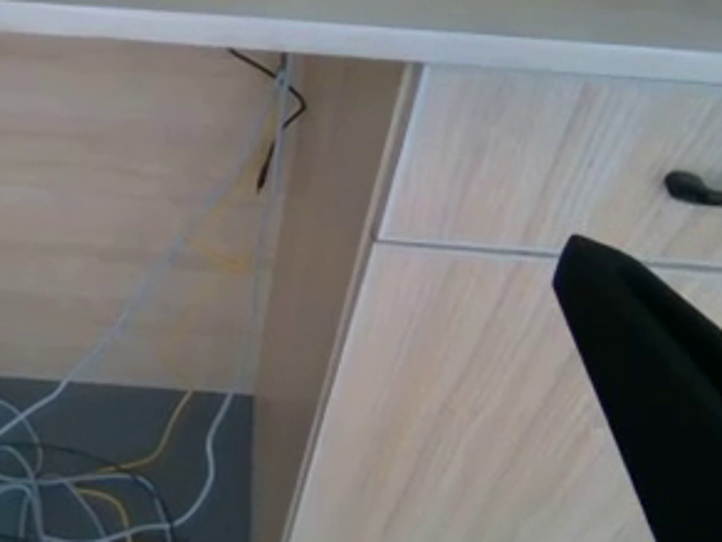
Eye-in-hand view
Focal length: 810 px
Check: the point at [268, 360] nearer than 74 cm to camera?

nope

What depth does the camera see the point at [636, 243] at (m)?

0.570 m

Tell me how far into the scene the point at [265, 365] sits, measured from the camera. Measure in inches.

44.1 in

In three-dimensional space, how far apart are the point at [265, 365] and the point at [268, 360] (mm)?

8 mm

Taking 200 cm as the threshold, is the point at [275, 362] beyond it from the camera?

nope

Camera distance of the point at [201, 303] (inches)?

48.7 in

